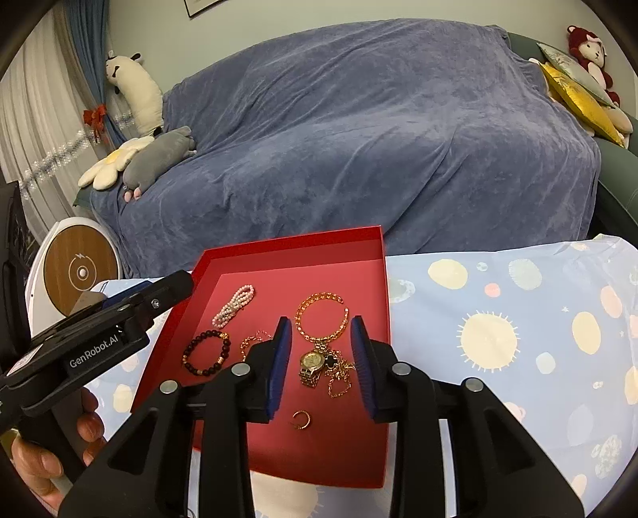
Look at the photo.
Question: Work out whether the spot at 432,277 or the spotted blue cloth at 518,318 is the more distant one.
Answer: the spot at 432,277

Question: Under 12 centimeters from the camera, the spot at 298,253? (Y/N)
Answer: N

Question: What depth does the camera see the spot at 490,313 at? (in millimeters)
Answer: 199 millimeters

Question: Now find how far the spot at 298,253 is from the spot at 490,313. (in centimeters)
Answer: 22.8 centimeters

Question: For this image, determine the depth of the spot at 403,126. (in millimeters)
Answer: 620 millimeters

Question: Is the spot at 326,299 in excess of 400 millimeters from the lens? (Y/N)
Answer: N

